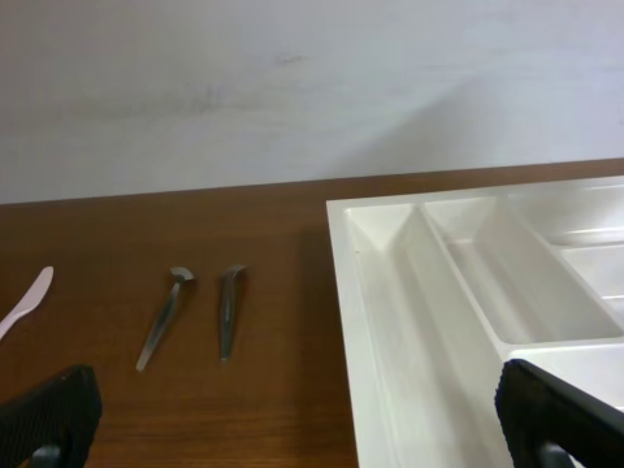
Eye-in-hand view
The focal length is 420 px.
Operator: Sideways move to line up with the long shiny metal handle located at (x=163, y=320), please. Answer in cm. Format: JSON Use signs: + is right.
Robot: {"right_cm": -12.5}
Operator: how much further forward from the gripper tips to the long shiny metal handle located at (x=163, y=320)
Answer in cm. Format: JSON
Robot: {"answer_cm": 23.6}
